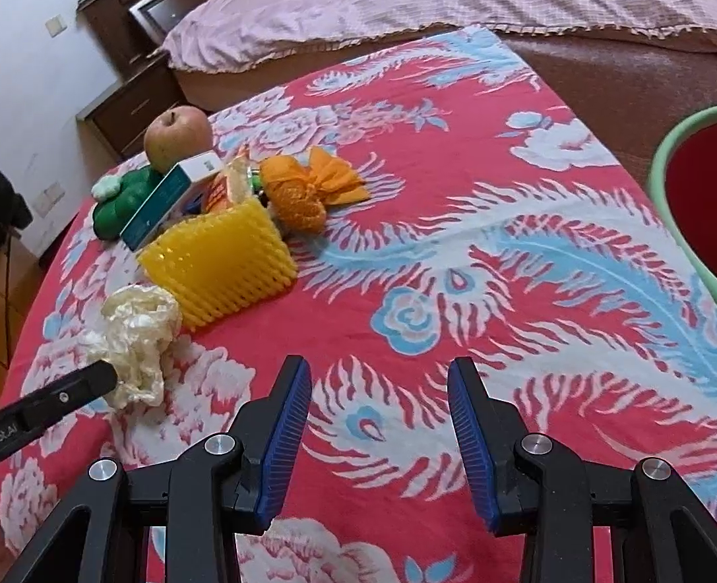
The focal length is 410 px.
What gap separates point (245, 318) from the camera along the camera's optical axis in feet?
0.749

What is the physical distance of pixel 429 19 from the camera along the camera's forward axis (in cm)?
65.7

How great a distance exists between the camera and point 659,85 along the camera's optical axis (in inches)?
16.77

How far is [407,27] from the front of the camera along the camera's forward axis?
2.244ft

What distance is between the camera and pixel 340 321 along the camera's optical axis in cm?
20.4

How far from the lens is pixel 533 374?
0.499ft

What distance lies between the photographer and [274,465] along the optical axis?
0.264 feet

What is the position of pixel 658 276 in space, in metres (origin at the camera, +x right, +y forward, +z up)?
(0.137, 0.151, 0.005)

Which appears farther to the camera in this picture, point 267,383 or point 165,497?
point 267,383

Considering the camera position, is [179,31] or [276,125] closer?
[276,125]

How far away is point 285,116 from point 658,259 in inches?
13.69

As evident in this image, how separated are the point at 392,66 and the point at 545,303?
0.309 m

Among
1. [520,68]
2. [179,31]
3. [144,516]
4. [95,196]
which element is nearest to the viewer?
[144,516]

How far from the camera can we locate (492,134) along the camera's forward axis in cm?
24.9

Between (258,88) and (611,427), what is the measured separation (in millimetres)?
1288

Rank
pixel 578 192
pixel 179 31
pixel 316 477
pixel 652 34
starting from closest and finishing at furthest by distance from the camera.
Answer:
pixel 316 477 → pixel 578 192 → pixel 652 34 → pixel 179 31

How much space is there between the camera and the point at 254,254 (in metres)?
0.217

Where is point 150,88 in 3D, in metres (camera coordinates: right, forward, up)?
(-0.887, 1.388, 0.822)

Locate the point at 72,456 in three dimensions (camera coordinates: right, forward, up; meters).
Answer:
(-0.199, 0.215, -0.117)

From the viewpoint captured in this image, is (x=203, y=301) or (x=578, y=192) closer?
(x=578, y=192)

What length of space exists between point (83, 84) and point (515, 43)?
187.8 cm

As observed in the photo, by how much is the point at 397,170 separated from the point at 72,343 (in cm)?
30.3

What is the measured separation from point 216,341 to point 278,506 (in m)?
0.163
